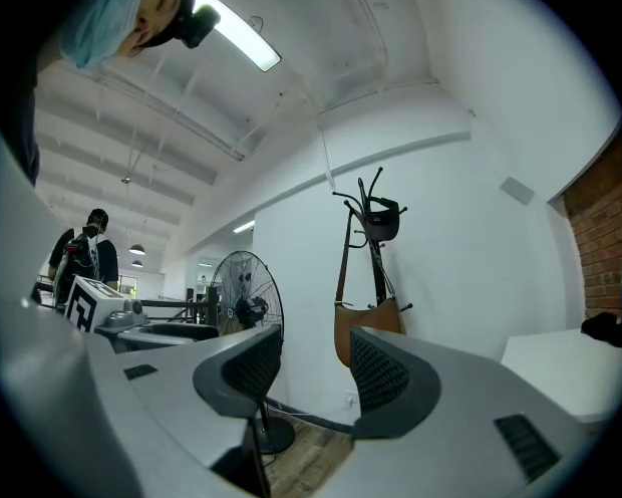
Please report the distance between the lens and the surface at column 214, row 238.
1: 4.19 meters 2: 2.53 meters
2: 2.53 meters
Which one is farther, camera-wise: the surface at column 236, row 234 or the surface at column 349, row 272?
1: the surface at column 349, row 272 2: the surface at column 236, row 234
2: the surface at column 236, row 234
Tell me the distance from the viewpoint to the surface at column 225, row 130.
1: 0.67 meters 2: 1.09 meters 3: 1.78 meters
3: 1.78 meters
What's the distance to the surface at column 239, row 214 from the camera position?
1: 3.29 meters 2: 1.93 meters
2: 1.93 meters
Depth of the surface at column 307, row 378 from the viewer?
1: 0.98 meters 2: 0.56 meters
1: 0.98 meters
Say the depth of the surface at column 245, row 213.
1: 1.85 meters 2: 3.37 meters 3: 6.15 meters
1: 1.85 meters
